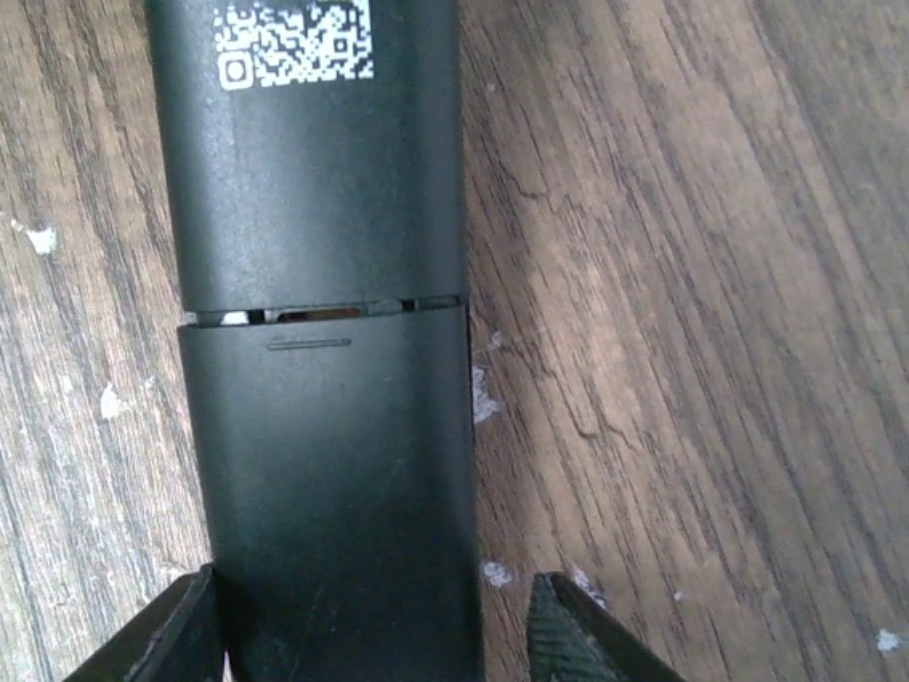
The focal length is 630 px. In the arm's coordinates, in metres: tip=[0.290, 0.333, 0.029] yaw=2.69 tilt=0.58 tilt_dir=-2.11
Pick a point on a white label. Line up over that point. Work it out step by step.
White label: pixel (316, 40)
Where the gripper would land: (403, 611)
Gap right in the picture ≈ -0.011 m
Gap up in the picture ≈ 0.071 m
Picture right, in the arm's axes = (cos(yaw), sin(yaw)) = (cos(2.69), sin(2.69)) = (-0.900, 0.436)
Picture up, in the arm's axes = (-sin(yaw), cos(yaw)) = (-0.436, -0.900)
Move = gap right · picture right + gap up · picture up = -0.011 · (-0.900, 0.436) + 0.071 · (-0.436, -0.900) = (-0.021, -0.069) m
Target = tip + move = (0.290, 0.333) + (-0.021, -0.069) = (0.269, 0.264) m
Distance to move = √((-0.021)² + (-0.069)²) = 0.072 m
Already lined up (within 0.02 m)? 0.072 ≥ 0.02, so no
